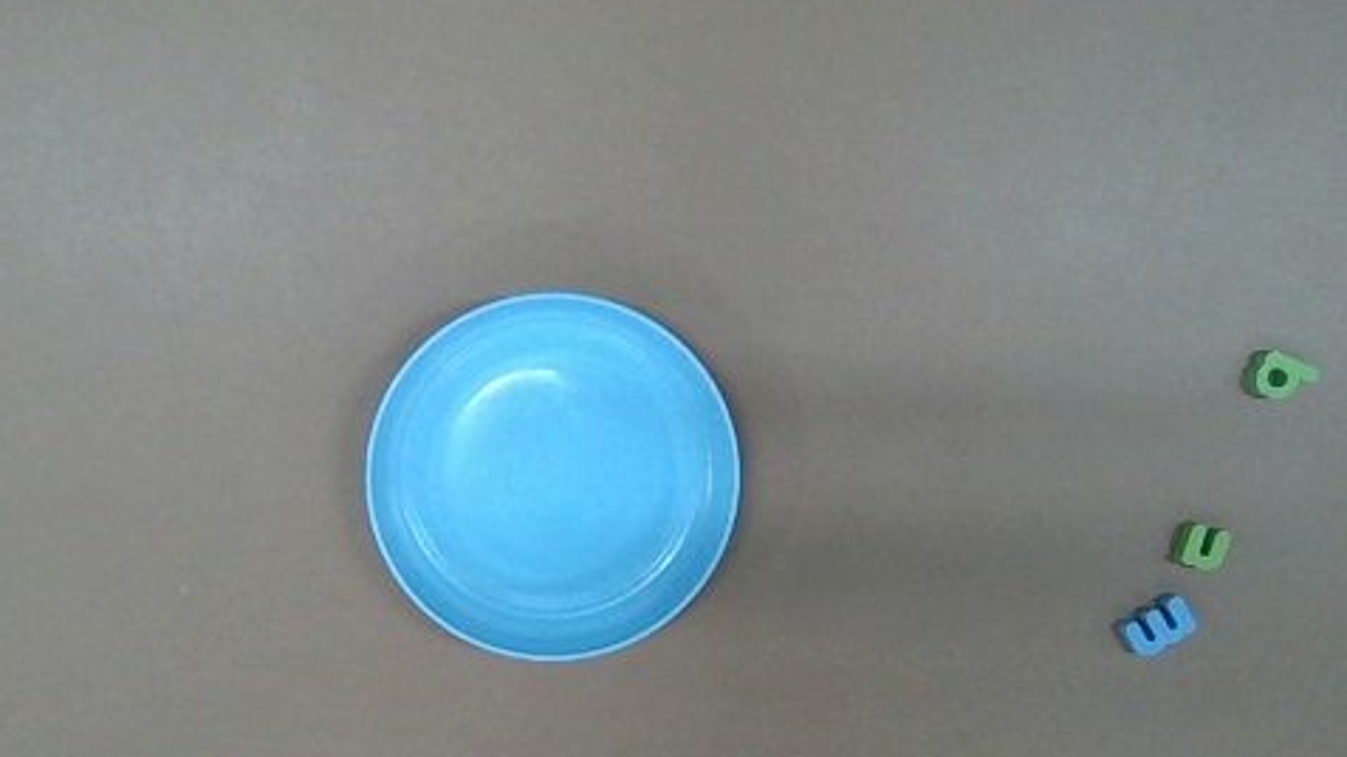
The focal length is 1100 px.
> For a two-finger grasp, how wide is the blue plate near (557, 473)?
0.202m
